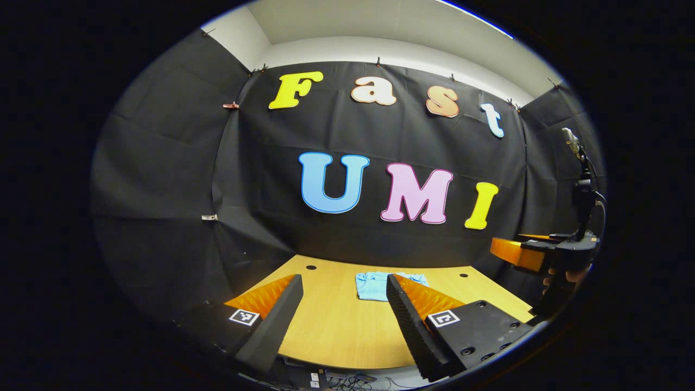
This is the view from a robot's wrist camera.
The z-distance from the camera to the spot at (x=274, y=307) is 8 centimeters.
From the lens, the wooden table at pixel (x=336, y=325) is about 40 centimeters away.
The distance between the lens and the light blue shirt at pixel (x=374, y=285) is 68 centimeters.
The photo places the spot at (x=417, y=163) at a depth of 81 centimeters.
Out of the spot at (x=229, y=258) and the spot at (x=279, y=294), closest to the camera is the spot at (x=279, y=294).
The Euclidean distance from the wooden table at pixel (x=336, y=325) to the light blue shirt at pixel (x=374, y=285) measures 32 centimeters.
